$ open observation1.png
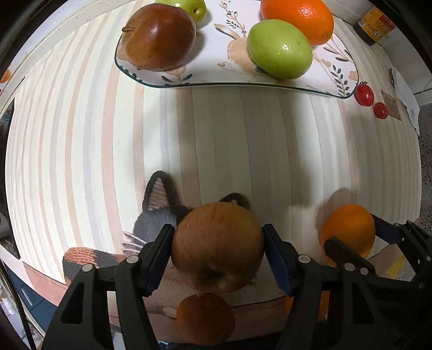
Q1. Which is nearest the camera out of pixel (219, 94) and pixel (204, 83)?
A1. pixel (204, 83)

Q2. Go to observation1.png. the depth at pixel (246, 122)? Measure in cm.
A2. 13.6 cm

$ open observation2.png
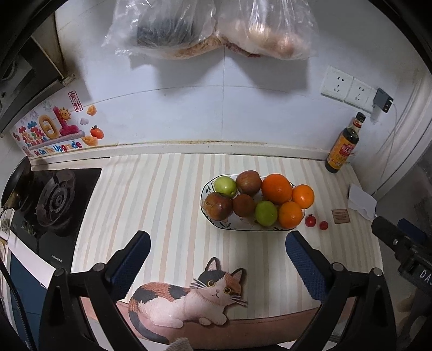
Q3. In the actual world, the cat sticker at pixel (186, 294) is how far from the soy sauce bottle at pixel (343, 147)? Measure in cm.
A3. 59.7 cm

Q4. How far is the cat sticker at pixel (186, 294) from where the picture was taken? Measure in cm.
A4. 29.9 cm

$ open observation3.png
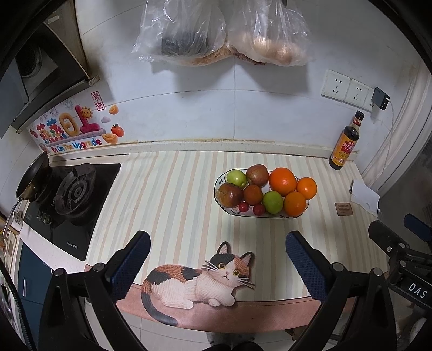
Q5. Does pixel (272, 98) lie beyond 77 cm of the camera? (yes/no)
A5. no

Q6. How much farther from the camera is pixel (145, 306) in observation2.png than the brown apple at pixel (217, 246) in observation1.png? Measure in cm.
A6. 20.0 cm

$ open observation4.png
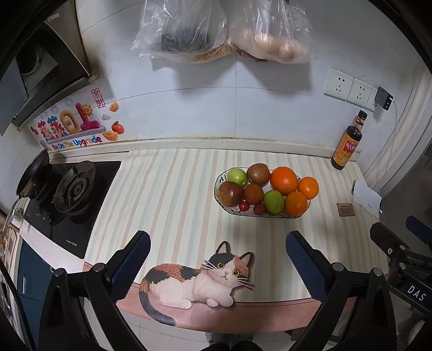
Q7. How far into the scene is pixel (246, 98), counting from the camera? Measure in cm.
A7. 42.1 cm

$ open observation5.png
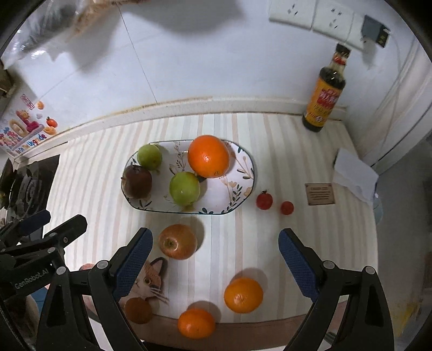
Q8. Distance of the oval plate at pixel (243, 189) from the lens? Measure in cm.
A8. 30.3 cm

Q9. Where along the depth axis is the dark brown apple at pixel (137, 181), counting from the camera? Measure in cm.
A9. 27.9 cm

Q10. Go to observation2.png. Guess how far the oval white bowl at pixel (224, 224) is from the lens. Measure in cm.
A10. 38.0 cm

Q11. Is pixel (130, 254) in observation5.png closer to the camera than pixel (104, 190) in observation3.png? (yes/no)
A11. yes

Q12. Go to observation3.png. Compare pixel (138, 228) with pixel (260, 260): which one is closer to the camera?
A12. pixel (260, 260)

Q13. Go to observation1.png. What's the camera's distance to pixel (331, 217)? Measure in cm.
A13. 12.1 cm

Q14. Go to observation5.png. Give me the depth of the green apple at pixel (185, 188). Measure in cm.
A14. 27.2 cm

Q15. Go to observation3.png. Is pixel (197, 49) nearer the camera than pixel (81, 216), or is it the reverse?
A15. pixel (197, 49)

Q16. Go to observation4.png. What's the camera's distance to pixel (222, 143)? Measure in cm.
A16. 55.4 cm

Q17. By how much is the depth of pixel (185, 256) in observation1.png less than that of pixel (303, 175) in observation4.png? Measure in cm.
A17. 41.8 cm

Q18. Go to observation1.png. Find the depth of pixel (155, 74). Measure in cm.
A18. 11.5 cm

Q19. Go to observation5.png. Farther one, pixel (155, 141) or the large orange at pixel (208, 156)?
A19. pixel (155, 141)

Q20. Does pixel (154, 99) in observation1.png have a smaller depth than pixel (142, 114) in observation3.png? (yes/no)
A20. yes

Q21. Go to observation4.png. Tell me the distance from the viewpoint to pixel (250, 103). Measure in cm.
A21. 43.3 cm

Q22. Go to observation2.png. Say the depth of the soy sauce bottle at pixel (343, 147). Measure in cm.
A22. 40.5 cm

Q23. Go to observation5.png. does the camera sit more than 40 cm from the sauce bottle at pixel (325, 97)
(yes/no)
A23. no

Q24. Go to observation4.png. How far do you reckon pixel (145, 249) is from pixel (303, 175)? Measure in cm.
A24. 52.4 cm

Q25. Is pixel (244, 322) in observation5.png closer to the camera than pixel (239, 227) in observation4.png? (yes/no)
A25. yes

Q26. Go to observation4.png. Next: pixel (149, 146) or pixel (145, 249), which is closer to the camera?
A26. pixel (145, 249)

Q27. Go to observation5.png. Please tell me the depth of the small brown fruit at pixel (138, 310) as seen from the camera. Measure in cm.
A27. 20.5 cm

